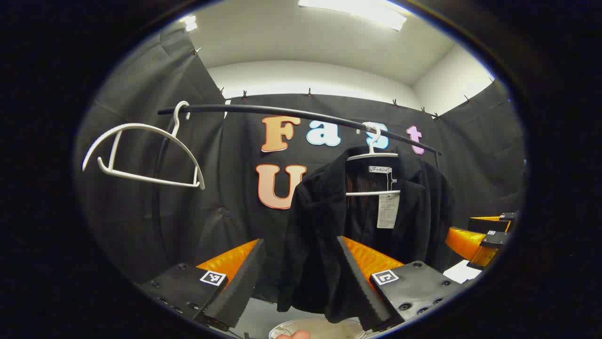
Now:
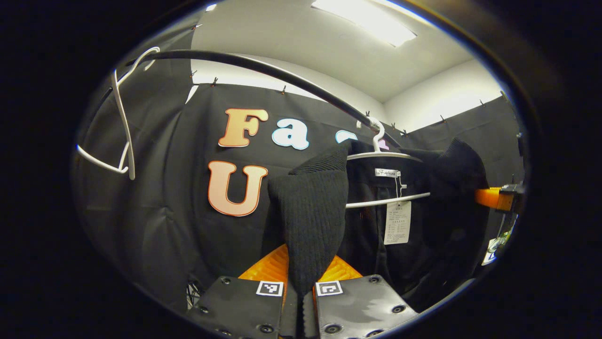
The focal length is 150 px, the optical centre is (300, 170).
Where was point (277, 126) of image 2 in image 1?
[310, 127]
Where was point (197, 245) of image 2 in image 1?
[249, 236]
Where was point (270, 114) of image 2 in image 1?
[302, 117]
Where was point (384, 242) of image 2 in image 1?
[377, 226]
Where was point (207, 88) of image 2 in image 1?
[240, 102]
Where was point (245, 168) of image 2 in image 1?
[287, 168]
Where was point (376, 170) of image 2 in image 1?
[369, 167]
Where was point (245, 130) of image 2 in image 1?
[282, 135]
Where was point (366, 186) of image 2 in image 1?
[361, 179]
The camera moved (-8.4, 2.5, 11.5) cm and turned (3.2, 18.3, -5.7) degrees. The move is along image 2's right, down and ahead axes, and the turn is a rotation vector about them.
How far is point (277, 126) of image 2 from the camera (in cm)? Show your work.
Match in image 1: (310, 127)
Lens distortion: too large to triangulate
Depth by eye ≈ 91.5 cm
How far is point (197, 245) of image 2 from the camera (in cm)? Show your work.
Match in image 1: (249, 236)
Lens distortion: too large to triangulate
Depth by eye ≈ 62.5 cm
